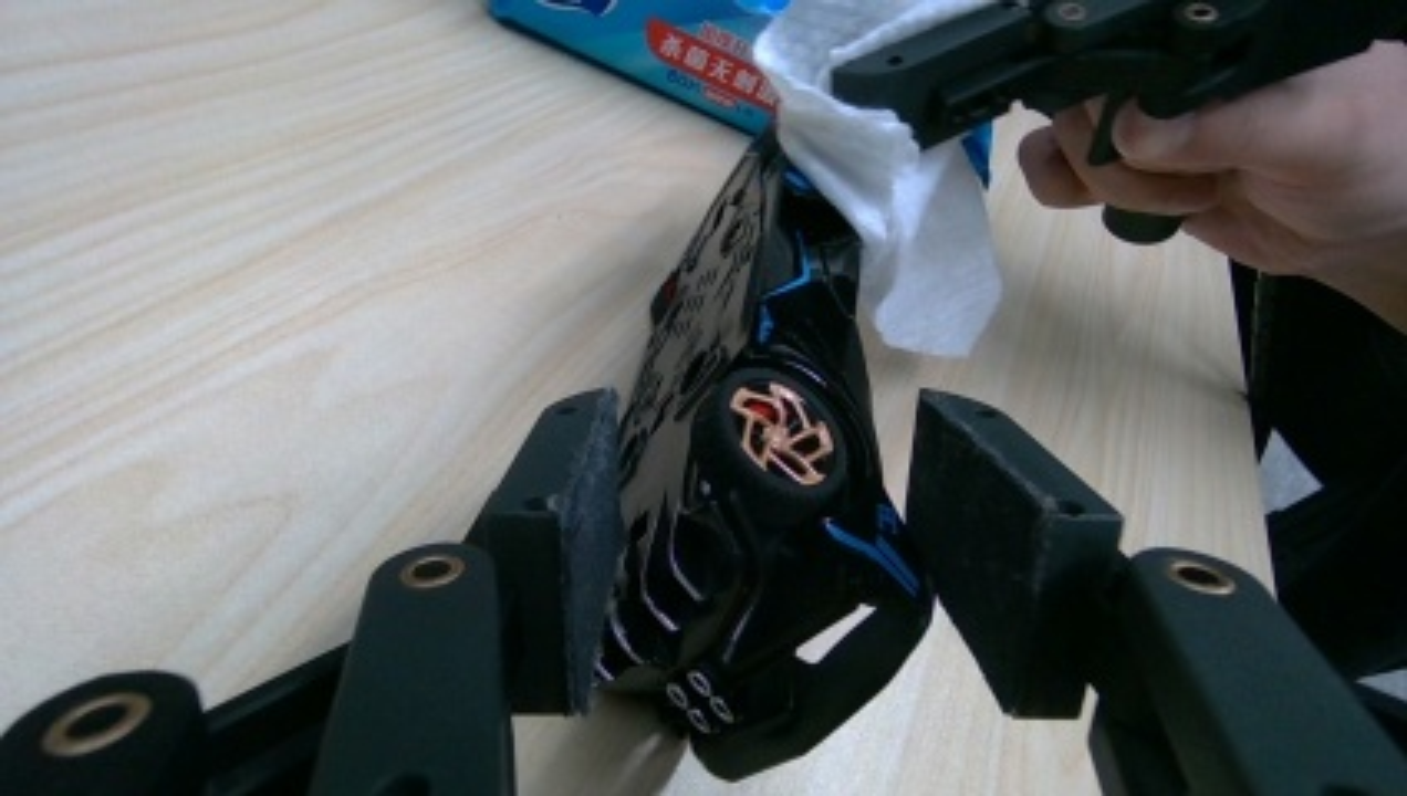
If the wipe and the wheel swapped places, would the wipe end up closer to the camera than it is now?

yes

Under the convention that brightness falls off with distance from the lens in a depth image, which object shows up more dimly, the wheel or the wipe?

the wipe

